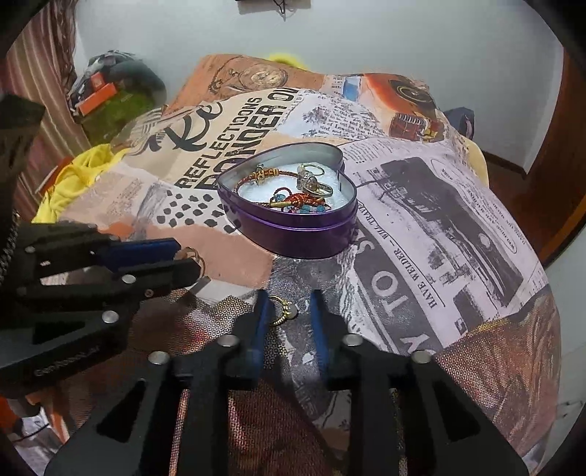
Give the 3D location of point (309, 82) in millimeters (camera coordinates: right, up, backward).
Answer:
(67, 453, -522)

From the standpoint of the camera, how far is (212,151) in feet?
0.824

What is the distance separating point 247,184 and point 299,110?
0.189 metres

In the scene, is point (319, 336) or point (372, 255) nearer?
point (319, 336)

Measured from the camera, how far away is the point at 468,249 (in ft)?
0.408

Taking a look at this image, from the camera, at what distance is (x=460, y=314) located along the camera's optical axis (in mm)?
96

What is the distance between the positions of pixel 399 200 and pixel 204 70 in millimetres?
676

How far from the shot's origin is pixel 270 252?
14.8 centimetres

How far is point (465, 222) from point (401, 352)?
0.123 meters

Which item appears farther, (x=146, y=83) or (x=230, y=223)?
(x=146, y=83)

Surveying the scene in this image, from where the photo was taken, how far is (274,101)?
0.986 ft

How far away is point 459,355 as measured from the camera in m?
0.082

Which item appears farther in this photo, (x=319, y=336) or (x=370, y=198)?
(x=370, y=198)

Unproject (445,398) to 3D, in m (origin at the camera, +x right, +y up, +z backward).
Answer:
(0.051, -0.049, -0.045)

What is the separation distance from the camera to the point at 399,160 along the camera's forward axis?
19.9 cm

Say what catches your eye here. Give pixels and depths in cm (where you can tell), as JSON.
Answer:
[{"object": "gold ring", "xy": [284, 311]}, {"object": "green bag", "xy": [117, 106], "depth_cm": 98.5}]

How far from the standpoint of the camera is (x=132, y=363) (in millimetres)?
96

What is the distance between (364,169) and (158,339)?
214 millimetres
